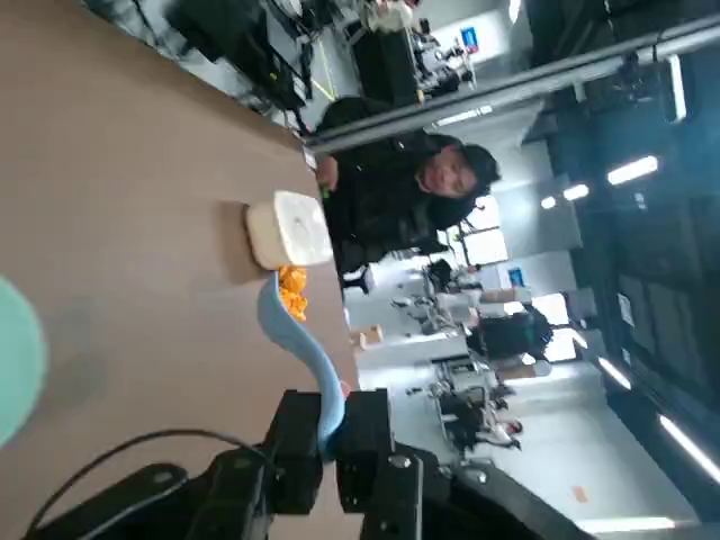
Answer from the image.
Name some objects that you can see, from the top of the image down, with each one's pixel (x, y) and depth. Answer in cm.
- white plastic container: [287, 228]; 64.8 cm
- mint green plate: [23, 344]; 27.4 cm

